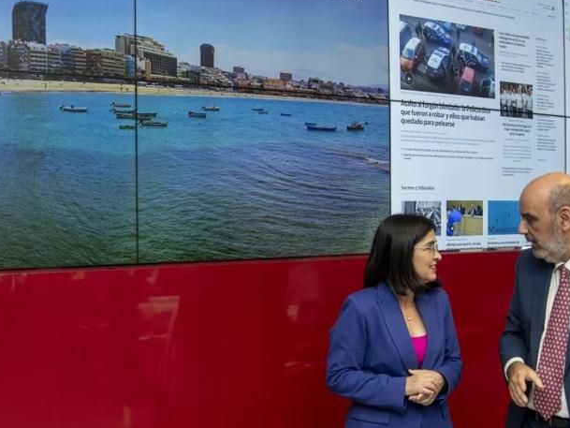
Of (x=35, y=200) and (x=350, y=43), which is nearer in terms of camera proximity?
(x=35, y=200)

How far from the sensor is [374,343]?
2.67 meters

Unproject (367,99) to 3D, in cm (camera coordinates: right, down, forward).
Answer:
(41, -57, 366)

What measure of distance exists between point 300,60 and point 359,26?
1.29 feet

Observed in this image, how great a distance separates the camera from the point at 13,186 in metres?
2.82

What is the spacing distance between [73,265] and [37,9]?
3.30 ft

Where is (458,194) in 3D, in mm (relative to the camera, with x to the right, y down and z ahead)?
(944, -107, 3962)

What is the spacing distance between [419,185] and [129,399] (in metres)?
1.84

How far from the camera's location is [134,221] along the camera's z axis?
3.04 m

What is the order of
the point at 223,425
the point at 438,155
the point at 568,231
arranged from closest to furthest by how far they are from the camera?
the point at 568,231
the point at 223,425
the point at 438,155

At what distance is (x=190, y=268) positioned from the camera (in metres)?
3.08

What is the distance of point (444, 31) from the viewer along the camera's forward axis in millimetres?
3924

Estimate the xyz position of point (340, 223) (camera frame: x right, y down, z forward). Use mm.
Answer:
(270, 46, 3555)

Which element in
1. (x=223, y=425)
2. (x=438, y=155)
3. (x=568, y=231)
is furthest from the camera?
(x=438, y=155)

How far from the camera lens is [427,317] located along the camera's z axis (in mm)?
2787

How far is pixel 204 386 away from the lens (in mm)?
3114

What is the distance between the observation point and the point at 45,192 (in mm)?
2872

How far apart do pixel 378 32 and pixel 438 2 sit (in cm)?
45

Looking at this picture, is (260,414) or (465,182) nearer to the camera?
(260,414)

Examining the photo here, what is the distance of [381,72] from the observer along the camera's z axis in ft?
12.2

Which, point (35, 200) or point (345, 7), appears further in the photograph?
point (345, 7)

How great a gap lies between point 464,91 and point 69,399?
257 cm

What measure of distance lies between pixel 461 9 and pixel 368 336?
2147mm
